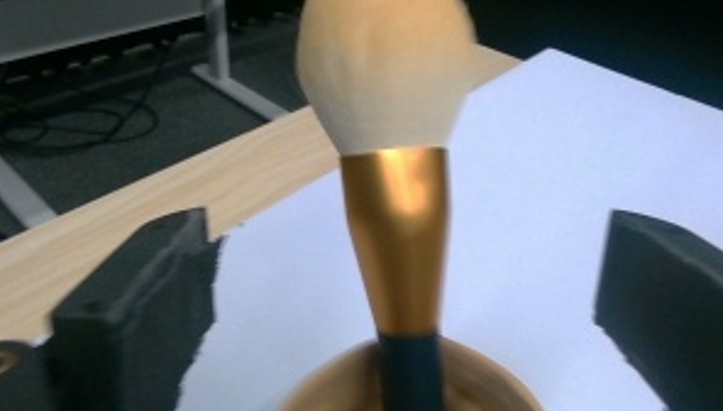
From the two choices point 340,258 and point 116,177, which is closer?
point 340,258

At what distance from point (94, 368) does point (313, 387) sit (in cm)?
8.3

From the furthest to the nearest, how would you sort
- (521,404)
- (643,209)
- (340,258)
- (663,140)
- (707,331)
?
1. (663,140)
2. (643,209)
3. (340,258)
4. (521,404)
5. (707,331)

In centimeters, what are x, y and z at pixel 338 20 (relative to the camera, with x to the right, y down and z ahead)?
(-0.6, -4.5, 12.8)

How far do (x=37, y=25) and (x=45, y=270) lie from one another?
1457mm

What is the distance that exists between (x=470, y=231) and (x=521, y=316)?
0.065 m

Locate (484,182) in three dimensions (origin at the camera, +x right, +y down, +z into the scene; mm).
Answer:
(81, -15, 350)

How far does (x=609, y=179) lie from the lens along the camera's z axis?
363mm

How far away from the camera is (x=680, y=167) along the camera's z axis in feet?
1.258

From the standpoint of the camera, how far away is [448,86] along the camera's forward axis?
0.134 m

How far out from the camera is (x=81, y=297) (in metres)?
0.067

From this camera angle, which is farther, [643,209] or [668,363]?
[643,209]

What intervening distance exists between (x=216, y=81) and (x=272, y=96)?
199 millimetres

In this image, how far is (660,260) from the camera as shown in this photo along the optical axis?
3.24 inches

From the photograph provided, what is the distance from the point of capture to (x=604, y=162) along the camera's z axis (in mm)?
379

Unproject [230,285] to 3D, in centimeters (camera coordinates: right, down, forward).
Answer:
(-6.6, 4.0, 26.6)

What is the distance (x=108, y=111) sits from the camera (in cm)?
169.6

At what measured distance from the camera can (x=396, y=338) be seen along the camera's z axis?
0.134 metres

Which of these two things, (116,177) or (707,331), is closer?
(707,331)

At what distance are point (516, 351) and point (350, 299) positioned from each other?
0.270 ft

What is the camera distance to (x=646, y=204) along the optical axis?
0.345 m

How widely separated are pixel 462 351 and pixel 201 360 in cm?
13.1

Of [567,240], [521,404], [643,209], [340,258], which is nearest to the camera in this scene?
[521,404]
